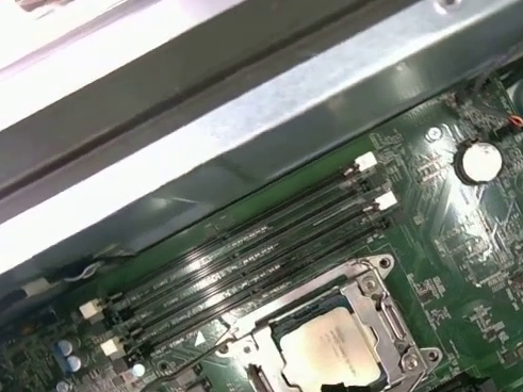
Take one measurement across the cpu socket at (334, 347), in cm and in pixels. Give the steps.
Actual span: about 8.4 cm
Edges: (254, 388), (400, 315)
Span in the image = sqrt((400 - 254)^2 + (388 - 315)^2) = 163 px
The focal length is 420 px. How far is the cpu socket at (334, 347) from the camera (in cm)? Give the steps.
Depth = focal length * actual span / span in the image = 420 * 8.4 / 163 = 21.6 cm
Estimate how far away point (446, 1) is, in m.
0.066
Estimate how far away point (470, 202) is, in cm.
22.0
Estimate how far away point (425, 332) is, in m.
0.224
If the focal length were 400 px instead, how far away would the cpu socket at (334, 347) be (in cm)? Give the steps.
Depth = focal length * actual span / span in the image = 400 * 8.4 / 163 = 20.6 cm
